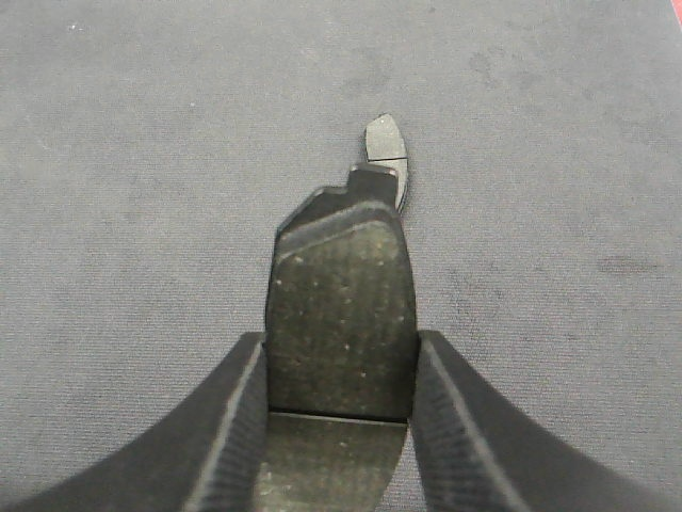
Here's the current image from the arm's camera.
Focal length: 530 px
Between pixel 307,153 and pixel 356,224, the one that comes first in depth is pixel 356,224.
The vector from pixel 307,153 to pixel 522,374 has a length of 251 millimetres.
Of pixel 441,385 and pixel 522,374, the one sitting further away is pixel 522,374.
Measured in 3D, the distance from pixel 429,381 to pixel 179,386 is 318 millimetres.
The estimated depth of pixel 179,386 from the camera is 385 millimetres.
